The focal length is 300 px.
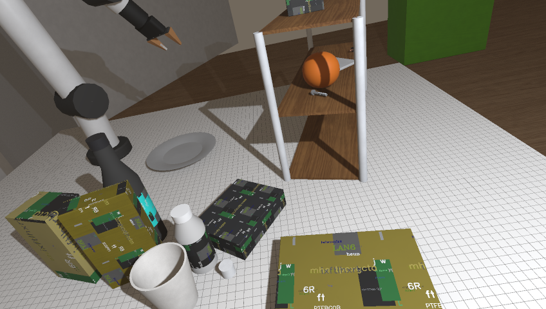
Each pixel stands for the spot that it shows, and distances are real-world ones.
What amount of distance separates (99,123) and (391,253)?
832 millimetres

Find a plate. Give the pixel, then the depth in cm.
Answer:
(181, 151), 87.5 cm

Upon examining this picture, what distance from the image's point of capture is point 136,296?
48.9 centimetres

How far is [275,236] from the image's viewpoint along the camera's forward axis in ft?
1.773

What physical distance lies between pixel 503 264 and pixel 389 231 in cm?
15.2

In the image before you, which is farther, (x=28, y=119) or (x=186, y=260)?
(x=28, y=119)

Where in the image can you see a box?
(110, 230)

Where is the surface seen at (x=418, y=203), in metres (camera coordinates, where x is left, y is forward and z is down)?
(-0.263, 0.543, 0.089)

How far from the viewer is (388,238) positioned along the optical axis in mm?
454

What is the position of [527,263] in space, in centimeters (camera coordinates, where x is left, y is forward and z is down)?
(-35.1, 41.5, 15.0)

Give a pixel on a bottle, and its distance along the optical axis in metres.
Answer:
(194, 239), 0.462 metres

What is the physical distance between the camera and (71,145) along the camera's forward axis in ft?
3.542

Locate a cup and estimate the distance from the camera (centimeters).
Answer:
(160, 272), 46.2 centimeters

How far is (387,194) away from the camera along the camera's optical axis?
57.8 cm

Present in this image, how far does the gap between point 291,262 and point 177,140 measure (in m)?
0.613

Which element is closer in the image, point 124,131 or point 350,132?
point 350,132

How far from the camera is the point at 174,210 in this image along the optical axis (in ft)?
1.510

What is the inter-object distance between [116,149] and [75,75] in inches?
8.92

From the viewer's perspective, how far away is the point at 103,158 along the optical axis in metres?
0.482

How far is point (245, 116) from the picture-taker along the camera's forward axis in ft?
3.308
